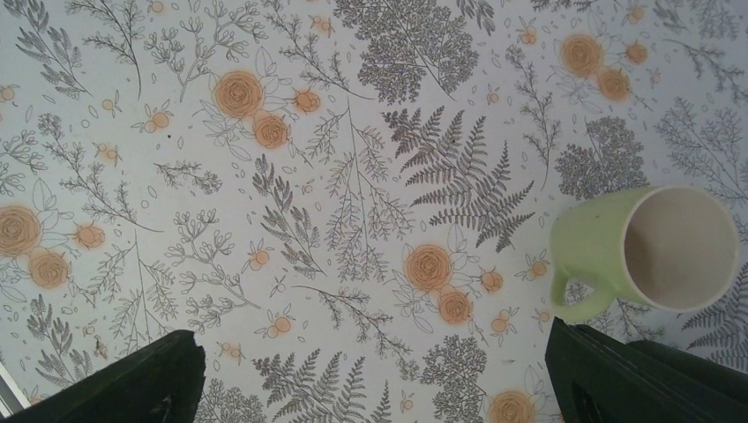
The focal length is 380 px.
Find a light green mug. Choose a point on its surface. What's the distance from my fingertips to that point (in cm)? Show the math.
Where the fingertips would meet: pixel (383, 349), depth ≈ 9.5 cm
Light green mug: pixel (645, 242), depth ≈ 30.1 cm
Forward = object depth − fingertip depth = 30.1 − 9.5 = 20.6 cm
Right of the fingertips ≈ 21.4 cm
Down from the fingertips ≈ -1.2 cm
Straight-line distance = √(forward² + right² + down²) = √(20.6² + 21.4² + (-1.2)²) = 29.7 cm
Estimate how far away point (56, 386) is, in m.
0.291
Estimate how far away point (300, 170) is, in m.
0.314
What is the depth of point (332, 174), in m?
0.317
